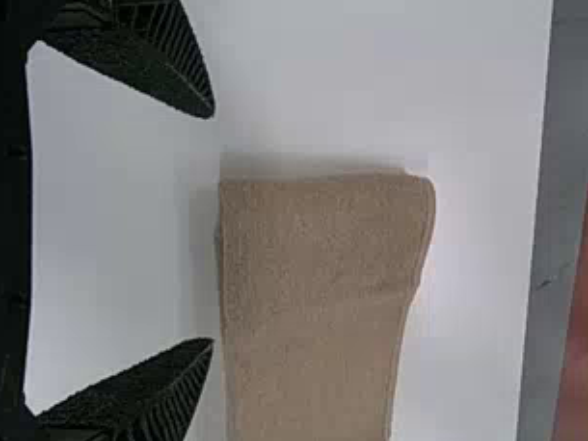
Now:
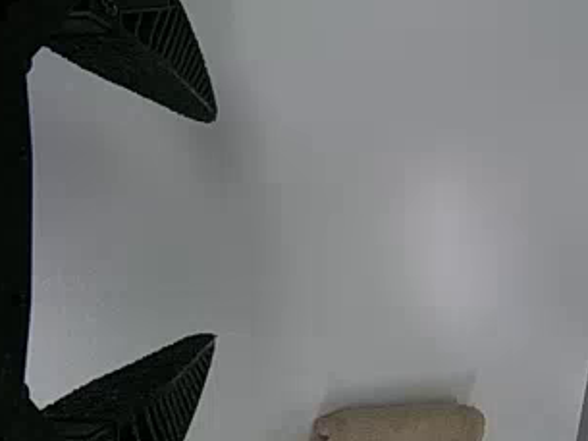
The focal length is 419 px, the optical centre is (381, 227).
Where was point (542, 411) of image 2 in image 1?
[482, 362]
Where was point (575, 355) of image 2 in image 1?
[510, 304]
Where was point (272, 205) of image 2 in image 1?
[153, 134]
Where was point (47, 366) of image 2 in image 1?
out of view
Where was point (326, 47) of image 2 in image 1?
out of view
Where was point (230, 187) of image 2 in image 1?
[101, 113]
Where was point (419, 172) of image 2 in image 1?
[318, 106]
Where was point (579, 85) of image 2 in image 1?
[485, 23]
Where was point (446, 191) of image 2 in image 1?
[350, 128]
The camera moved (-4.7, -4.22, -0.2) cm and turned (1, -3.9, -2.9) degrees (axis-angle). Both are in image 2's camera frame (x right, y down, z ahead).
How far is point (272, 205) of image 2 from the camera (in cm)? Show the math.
Same point in image 1: (153, 134)
Lens distortion: small
Corrected for the turn = (153, 134) rotated by (-1, 3.9, 2.9) degrees = (194, 134)
Disparity in x = 194 - 272 = -78 px
Pixels from centre = 194 - 381 = -187 px
Depth = (focal length * move right - pixels from centre * move ahead) / disparity = (419 * (-4.7) - (-187) * (-0.2)) / (-78) = (-1969.3 - 37.4) / (-78) = -2006.7 / (-78) = 25.7 cm
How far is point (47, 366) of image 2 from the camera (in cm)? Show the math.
Same point in image 1: out of view, so can't triangulate
Depth: about 21.9 cm
